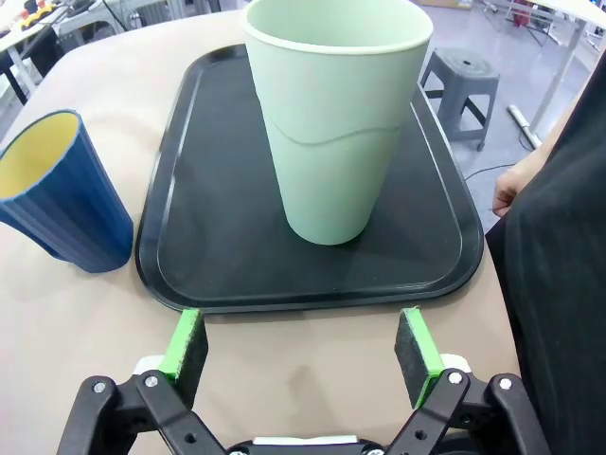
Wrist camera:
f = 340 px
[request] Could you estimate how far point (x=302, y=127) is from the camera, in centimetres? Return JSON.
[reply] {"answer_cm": 15.2}
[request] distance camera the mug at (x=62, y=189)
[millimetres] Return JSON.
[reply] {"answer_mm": 162}
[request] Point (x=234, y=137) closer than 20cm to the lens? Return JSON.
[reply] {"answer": false}
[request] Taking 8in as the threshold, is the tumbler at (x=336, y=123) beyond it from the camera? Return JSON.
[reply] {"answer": false}
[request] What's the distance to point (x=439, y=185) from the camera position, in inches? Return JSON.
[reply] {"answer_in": 11.0}
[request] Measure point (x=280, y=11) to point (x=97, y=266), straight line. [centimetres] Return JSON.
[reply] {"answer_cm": 22.1}
